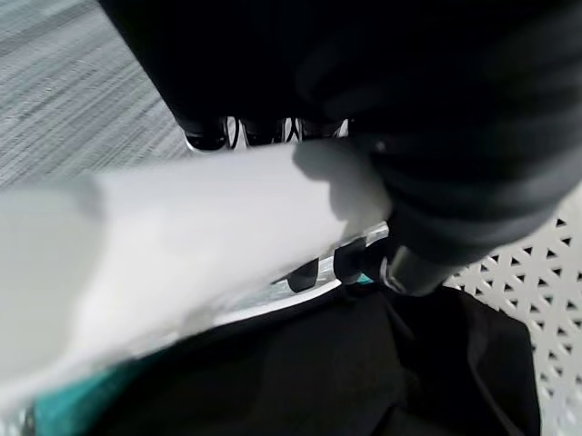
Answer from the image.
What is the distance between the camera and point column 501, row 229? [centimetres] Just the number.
6.6
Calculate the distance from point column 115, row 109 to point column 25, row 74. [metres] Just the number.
0.168
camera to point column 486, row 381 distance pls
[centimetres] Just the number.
14.2
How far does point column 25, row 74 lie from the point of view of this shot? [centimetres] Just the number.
56.6
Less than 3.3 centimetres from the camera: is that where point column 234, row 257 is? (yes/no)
no
